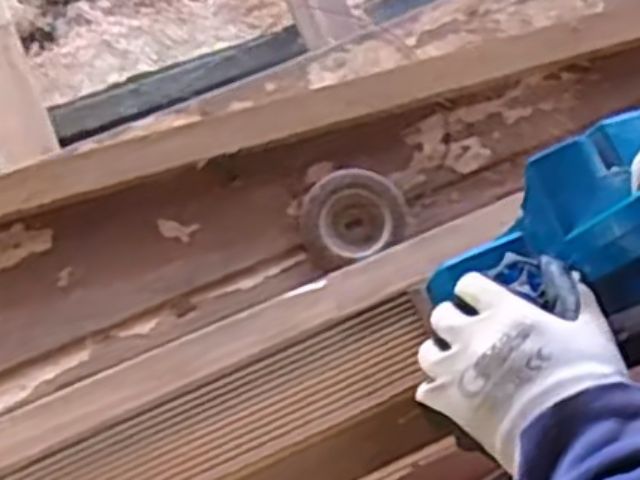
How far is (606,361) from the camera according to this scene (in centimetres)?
48.4

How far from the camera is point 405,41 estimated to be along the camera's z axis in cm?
81.8

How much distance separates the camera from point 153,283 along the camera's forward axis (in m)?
0.745

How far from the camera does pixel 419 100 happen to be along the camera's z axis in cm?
78.9

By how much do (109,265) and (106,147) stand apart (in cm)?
9.7

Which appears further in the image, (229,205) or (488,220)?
(229,205)

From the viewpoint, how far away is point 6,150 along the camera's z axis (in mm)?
1456

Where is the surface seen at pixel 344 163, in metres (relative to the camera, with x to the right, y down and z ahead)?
(0.021, -0.064, 0.788)

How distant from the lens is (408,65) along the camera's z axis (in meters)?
0.793

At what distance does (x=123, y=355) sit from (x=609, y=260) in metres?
0.379

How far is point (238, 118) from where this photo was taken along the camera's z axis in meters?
0.777

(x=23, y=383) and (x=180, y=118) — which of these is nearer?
(x=23, y=383)

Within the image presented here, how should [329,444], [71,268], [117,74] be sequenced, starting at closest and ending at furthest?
[329,444] → [71,268] → [117,74]

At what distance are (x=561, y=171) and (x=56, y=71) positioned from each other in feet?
7.172

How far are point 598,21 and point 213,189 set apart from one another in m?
0.361

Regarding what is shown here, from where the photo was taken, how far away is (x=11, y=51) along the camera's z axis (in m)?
1.501

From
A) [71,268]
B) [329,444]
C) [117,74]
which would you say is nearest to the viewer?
[329,444]

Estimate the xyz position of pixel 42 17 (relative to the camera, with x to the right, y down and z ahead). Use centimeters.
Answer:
(-78.3, -62.7, 266.6)

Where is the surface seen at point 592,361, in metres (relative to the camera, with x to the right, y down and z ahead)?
(0.143, 0.064, 0.481)

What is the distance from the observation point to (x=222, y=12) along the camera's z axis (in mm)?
2611

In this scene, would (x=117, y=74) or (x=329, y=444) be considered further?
(x=117, y=74)

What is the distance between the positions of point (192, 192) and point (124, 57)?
1.895 m

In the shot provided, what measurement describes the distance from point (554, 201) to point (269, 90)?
1.034 feet
